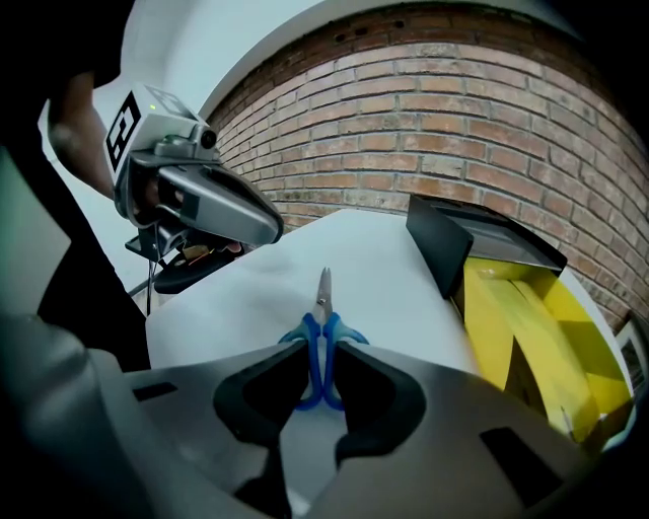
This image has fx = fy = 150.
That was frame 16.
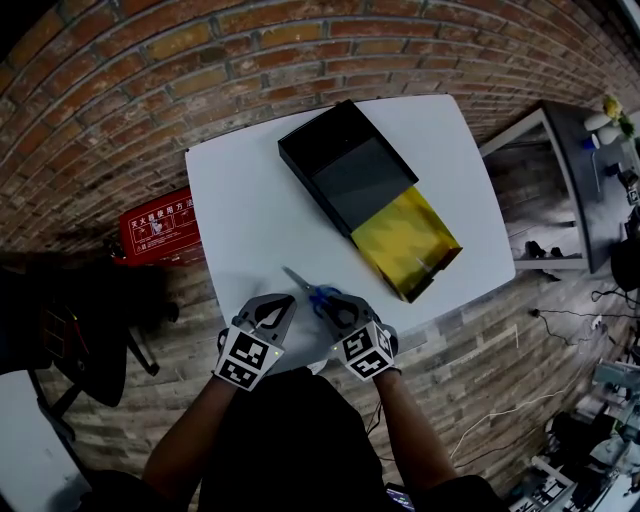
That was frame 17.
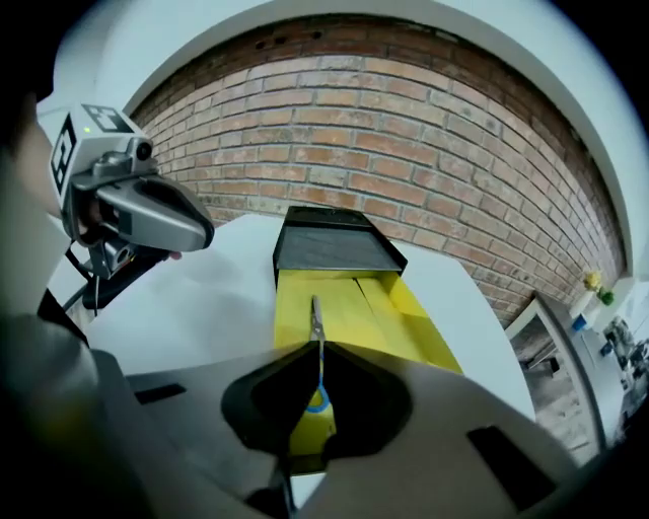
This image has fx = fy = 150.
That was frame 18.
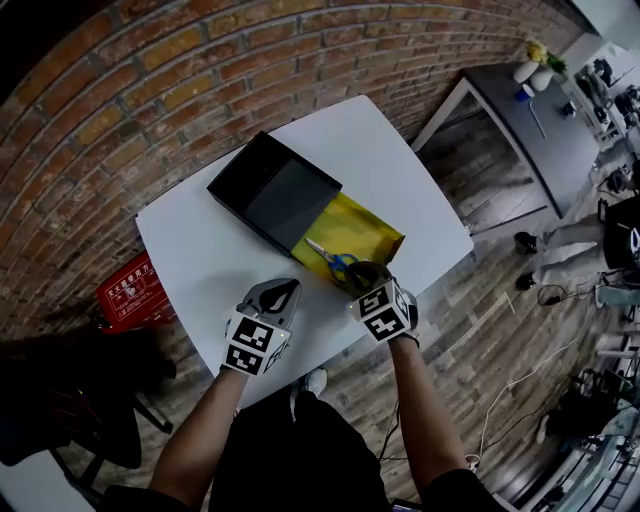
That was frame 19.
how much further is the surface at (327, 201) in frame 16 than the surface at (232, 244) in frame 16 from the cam around 41.2 centimetres
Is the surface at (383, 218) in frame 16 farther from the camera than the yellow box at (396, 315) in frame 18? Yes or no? yes
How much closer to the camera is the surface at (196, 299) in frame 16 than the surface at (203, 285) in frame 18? 5.7 centimetres
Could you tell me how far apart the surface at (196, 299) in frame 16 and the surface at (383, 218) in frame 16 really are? around 46.0 centimetres
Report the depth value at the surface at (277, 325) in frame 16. around 14.4 centimetres
